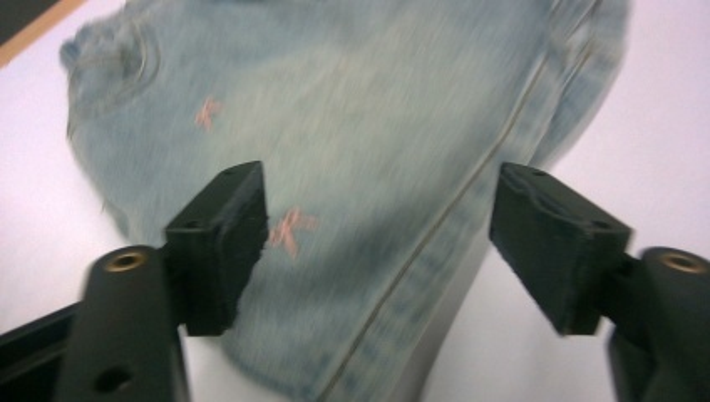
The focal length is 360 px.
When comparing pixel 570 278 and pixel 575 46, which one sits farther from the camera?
pixel 575 46

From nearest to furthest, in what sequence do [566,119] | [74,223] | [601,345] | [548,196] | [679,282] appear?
[679,282] < [548,196] < [601,345] < [566,119] < [74,223]

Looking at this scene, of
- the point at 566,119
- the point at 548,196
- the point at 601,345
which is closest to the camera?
the point at 548,196

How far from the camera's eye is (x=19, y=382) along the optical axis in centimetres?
5.9

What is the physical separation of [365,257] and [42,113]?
0.267 meters

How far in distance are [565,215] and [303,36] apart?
0.678ft

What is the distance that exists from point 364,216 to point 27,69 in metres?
0.322

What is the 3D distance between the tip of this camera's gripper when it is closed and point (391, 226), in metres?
0.048

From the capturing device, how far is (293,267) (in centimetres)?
15.4

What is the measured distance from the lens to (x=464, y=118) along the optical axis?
7.06 inches

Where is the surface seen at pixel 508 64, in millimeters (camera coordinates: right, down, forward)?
(80, -72, 190)

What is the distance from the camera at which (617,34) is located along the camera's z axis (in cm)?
18.8

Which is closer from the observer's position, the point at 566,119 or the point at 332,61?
the point at 566,119

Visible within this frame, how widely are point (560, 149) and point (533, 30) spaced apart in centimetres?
7.8

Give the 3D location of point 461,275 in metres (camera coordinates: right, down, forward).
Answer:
(0.041, 0.029, 0.140)

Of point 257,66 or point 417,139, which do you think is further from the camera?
point 257,66

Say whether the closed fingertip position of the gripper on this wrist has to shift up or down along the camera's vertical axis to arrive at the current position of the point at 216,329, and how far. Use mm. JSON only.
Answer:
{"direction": "down", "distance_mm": 25}

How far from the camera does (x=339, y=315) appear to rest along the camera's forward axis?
0.140m

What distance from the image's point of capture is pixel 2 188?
22.7cm

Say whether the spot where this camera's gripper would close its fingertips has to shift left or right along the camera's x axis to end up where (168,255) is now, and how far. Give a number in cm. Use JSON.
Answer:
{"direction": "left", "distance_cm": 4.7}

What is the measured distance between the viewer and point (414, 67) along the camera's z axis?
20.5 centimetres

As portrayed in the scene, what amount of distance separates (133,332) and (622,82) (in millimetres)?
215

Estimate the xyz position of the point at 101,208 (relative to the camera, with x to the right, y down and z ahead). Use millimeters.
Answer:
(-142, 4, 202)

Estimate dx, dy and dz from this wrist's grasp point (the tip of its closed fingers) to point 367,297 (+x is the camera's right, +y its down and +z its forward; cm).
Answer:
(-0.5, 3.6, 3.0)

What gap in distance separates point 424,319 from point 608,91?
142 mm

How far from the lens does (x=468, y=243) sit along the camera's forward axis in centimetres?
14.6

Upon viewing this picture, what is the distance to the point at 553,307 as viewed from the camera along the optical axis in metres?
0.079
